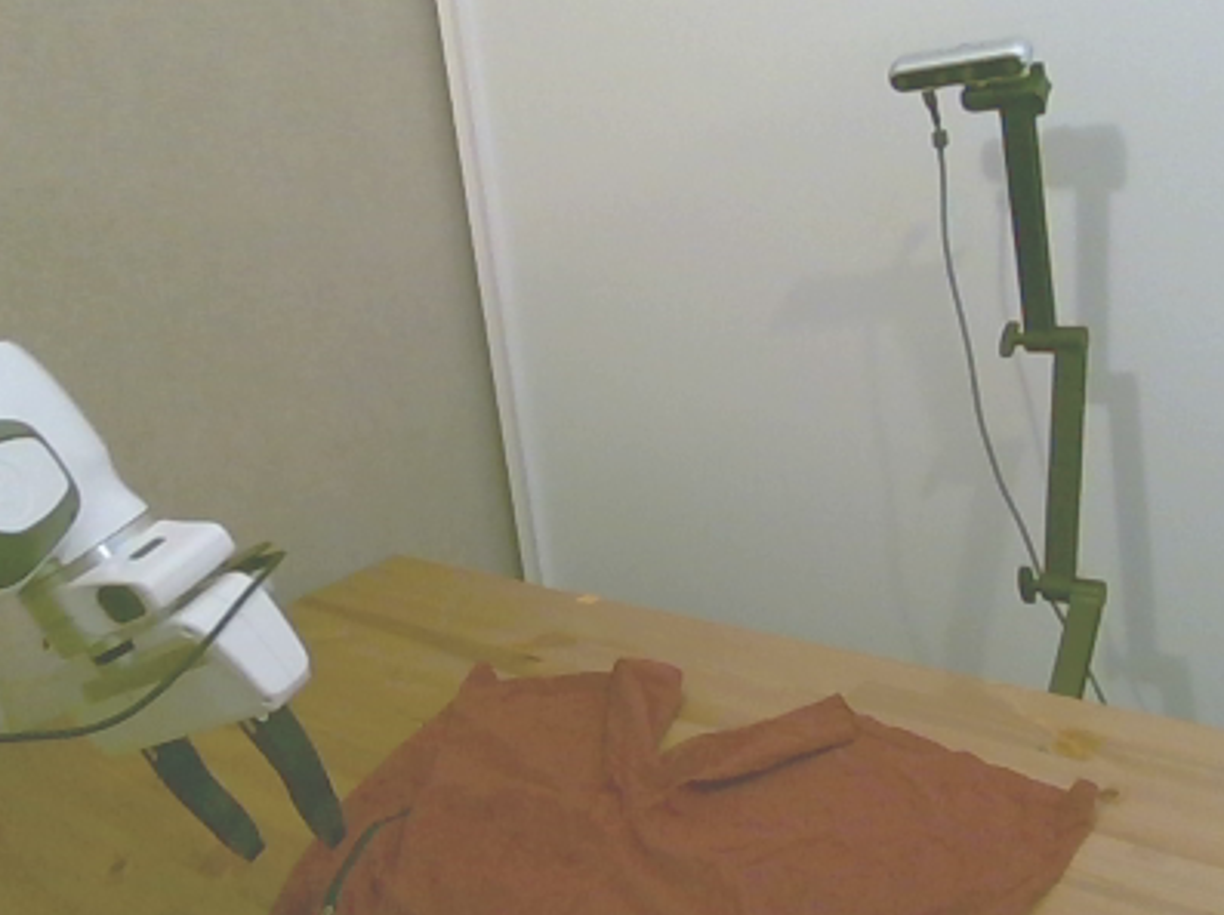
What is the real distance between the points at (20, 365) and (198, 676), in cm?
20.2
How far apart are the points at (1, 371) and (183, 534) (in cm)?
13.3
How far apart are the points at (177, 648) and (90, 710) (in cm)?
11.7
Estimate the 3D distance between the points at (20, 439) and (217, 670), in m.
0.163
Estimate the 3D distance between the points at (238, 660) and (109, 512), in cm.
11.8
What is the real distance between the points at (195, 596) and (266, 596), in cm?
3.9
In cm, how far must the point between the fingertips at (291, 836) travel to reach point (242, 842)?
4.1
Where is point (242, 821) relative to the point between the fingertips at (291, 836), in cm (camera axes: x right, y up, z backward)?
-3.7, 0.2, -2.3
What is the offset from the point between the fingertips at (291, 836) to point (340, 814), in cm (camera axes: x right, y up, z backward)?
3.5, 2.1, 2.4
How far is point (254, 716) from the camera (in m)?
0.686
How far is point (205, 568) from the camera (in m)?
0.664
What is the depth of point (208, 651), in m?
0.665
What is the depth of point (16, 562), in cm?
59.3
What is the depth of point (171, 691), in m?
0.701
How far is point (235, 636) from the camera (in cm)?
65.3
